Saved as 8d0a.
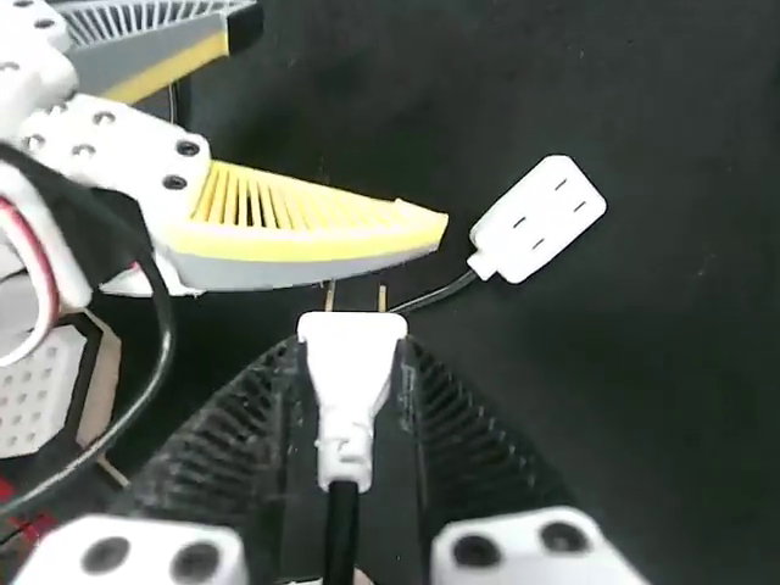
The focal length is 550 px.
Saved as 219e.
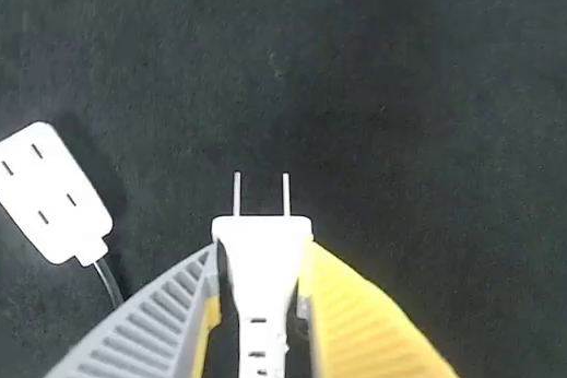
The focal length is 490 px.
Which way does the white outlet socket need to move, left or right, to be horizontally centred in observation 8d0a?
left
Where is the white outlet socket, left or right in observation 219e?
left
